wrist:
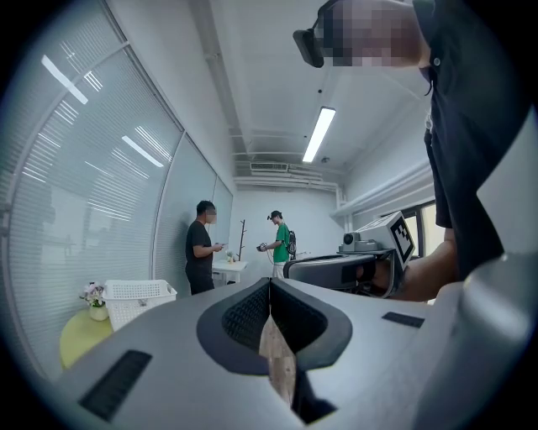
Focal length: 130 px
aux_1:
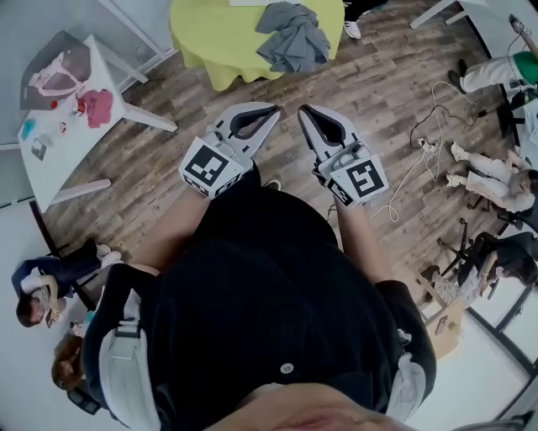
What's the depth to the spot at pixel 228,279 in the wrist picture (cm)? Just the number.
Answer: 290
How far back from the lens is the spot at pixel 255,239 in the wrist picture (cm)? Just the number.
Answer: 322
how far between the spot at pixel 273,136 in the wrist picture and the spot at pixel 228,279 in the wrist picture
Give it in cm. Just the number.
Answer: 347
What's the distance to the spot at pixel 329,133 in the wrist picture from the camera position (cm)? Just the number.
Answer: 218
